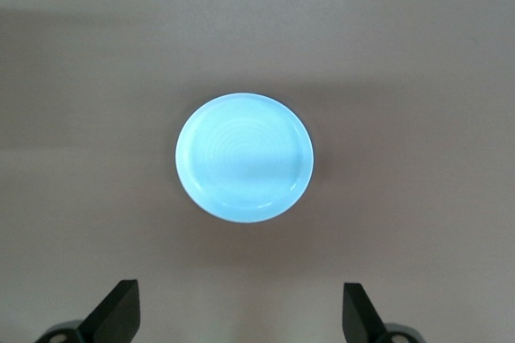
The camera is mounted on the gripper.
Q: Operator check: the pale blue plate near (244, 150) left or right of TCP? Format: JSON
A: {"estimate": "left"}
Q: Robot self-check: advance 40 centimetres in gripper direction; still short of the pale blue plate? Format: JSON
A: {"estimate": false}
